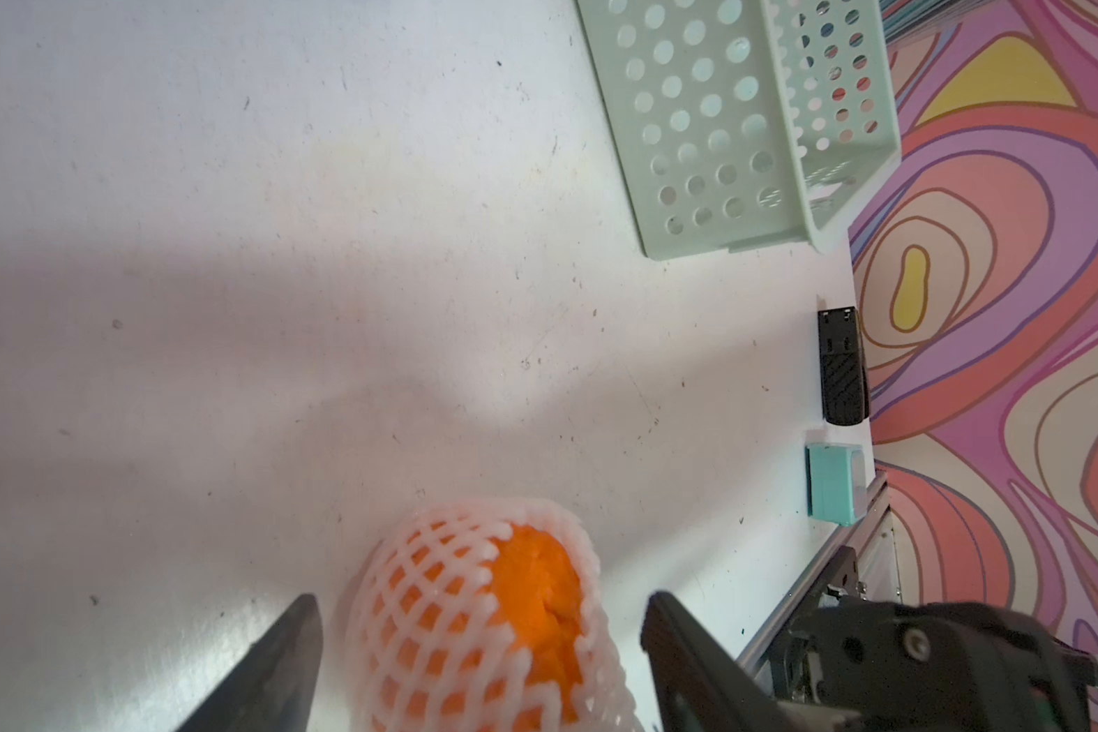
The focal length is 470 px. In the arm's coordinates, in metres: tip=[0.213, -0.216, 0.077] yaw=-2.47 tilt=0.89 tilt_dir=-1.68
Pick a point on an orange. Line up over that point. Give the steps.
Orange: pixel (535, 596)
Spot straight below the gripper: (373, 565)
Error right in the picture ≈ 0.021 m
Error up in the picture ≈ -0.003 m
Picture right, in the arm's axes = (cos(yaw), sin(yaw)) = (cos(-2.47), sin(-2.47)) = (-0.783, -0.622)
Picture up, in the arm's axes = (-sin(yaw), cos(yaw)) = (0.622, -0.783)
Move = error right * picture right + error up * picture up = 0.021 * (-0.783, -0.622) + (-0.003) * (0.622, -0.783) = (-0.018, -0.011) m
New position = tip + move = (0.213, -0.216) + (-0.018, -0.011) = (0.195, -0.227) m
Length of the move = sqrt((-0.018)^2 + (-0.011)^2) = 0.021 m
Lined up already (within 0.02 m)? 0.021 >= 0.02, so no
